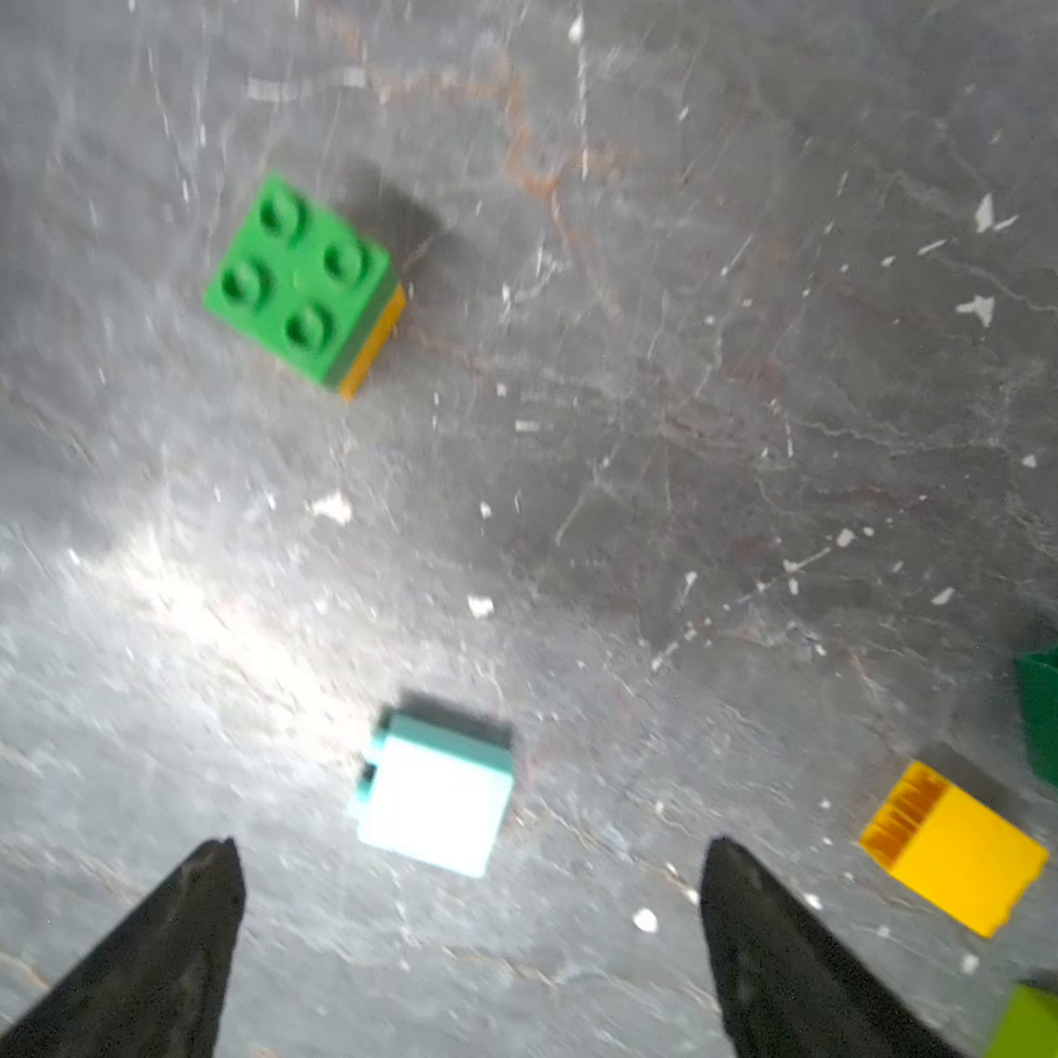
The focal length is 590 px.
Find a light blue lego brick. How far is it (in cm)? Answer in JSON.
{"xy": [432, 806], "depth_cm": 17.7}
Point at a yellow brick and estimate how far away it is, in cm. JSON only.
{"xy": [961, 857], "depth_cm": 17.6}
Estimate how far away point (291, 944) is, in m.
0.19
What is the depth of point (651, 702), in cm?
18.5
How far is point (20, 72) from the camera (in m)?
0.16
